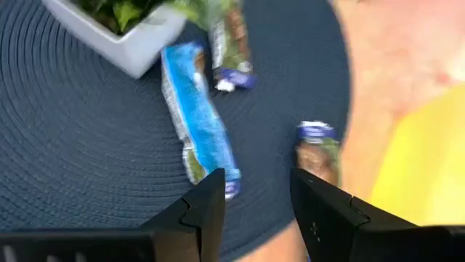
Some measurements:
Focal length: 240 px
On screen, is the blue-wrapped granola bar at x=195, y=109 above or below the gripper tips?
Above
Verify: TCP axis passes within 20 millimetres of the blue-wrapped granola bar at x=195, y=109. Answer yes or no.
No
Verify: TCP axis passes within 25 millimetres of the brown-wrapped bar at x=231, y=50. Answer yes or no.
No
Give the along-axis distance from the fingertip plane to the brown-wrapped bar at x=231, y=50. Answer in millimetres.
115
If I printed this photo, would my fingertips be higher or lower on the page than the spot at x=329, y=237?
Higher
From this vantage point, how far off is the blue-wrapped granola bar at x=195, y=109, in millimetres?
178
